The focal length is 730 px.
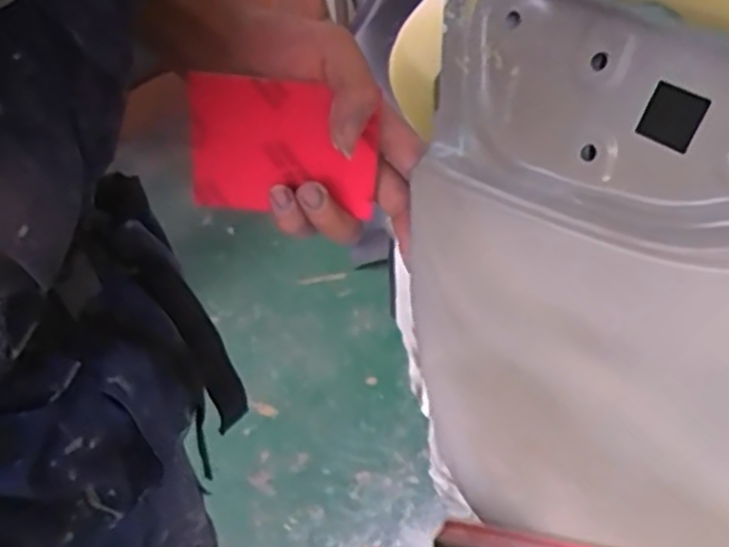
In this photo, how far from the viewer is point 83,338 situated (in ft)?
1.487

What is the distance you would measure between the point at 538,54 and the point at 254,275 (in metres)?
1.457

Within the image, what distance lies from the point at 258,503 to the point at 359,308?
50.3 cm

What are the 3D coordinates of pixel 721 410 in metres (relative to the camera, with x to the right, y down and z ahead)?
(0.132, 0.051, 0.269)

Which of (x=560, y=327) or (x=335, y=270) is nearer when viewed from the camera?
(x=560, y=327)

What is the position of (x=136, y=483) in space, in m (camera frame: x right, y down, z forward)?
(-0.153, 0.141, 0.489)

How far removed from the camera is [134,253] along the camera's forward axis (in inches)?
20.18

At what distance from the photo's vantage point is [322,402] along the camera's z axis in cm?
155.3

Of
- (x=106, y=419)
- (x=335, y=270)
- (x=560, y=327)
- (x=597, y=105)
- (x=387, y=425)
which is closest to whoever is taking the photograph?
(x=560, y=327)

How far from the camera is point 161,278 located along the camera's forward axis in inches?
20.57

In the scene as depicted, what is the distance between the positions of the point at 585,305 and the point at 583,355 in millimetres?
21

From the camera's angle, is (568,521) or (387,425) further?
(387,425)

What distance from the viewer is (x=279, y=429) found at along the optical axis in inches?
59.59

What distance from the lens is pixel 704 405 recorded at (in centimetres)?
27.3

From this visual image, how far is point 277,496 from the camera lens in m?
1.404

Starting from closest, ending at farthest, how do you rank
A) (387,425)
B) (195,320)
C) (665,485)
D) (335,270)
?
(665,485) → (195,320) → (387,425) → (335,270)

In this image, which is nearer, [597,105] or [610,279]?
[610,279]

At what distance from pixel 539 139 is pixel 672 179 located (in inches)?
2.79

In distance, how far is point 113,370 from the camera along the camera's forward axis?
0.461 meters

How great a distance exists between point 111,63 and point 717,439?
0.279m

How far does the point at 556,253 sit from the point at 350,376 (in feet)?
4.240

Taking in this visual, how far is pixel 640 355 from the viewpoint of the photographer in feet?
0.947

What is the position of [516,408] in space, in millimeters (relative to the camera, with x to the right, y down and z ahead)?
(69, 62, 333)
